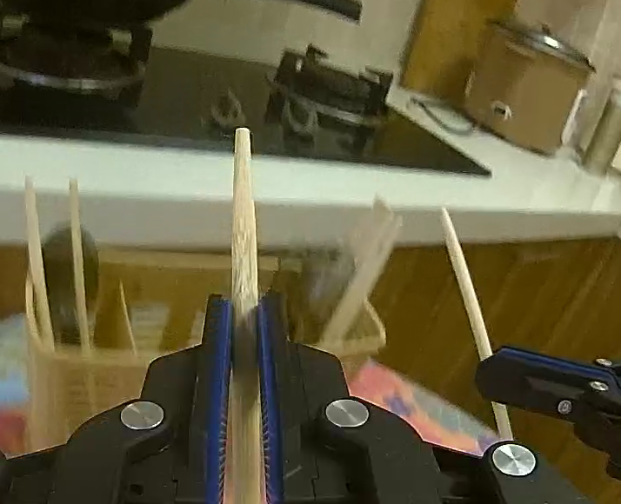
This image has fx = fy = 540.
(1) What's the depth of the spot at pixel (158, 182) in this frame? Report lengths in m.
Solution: About 0.429m
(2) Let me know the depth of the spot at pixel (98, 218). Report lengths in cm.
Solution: About 39.8cm
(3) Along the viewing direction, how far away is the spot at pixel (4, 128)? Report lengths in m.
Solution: About 0.407m
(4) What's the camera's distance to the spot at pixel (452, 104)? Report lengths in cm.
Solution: About 124.0cm
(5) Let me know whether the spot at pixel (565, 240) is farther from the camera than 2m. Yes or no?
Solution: No
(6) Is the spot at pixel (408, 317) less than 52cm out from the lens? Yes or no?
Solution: No
